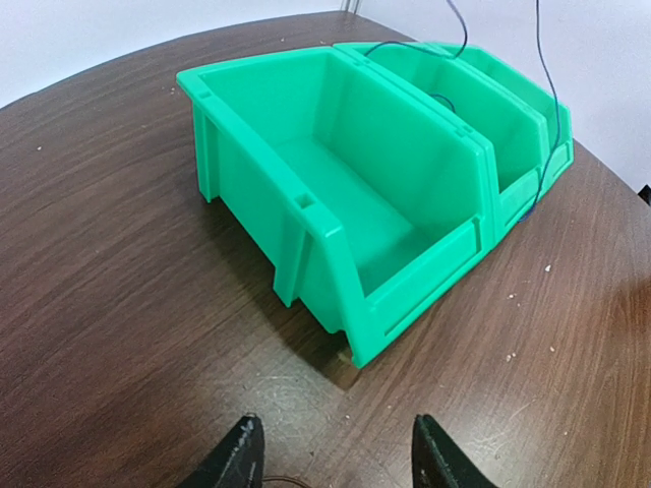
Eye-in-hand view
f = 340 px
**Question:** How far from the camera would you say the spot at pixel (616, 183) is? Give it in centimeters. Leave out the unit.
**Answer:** 41.1

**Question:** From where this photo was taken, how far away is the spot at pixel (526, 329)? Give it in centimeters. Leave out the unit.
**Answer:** 20.8

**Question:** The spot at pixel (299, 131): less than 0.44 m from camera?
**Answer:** yes

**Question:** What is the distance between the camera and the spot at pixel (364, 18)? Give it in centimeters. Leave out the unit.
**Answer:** 56.4

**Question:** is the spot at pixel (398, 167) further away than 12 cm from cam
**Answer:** yes

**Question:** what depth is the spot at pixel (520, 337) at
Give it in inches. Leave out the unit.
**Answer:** 8.0

